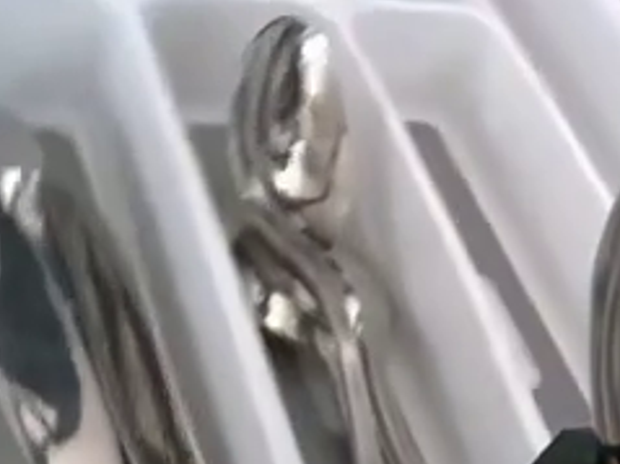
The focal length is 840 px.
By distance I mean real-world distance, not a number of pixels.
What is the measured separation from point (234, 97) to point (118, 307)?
62 millimetres

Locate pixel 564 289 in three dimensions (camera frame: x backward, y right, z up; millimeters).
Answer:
(-257, 80, -18)

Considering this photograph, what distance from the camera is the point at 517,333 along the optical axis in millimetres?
251

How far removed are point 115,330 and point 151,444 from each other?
0.104 ft

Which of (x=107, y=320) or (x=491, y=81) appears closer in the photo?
(x=107, y=320)

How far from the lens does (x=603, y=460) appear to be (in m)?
0.087

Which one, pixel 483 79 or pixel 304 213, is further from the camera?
pixel 483 79

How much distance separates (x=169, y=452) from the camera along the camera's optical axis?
0.617 feet

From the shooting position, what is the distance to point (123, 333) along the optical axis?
0.684ft

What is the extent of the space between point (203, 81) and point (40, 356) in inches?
3.86

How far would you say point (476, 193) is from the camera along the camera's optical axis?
11.14 inches

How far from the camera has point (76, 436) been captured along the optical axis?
18.7 centimetres

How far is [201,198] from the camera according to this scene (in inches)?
7.98

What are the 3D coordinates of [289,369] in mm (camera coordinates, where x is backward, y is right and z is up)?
(-210, -4, -34)

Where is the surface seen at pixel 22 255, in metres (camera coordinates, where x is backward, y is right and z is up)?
(-0.217, -0.065, -0.006)

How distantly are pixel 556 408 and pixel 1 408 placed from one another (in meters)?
0.143

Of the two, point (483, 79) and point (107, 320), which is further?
point (483, 79)

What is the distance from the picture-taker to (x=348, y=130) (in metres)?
0.251

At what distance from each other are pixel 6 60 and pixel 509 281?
151mm

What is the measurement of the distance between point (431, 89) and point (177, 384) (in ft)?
0.461

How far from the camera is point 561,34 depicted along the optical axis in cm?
31.4
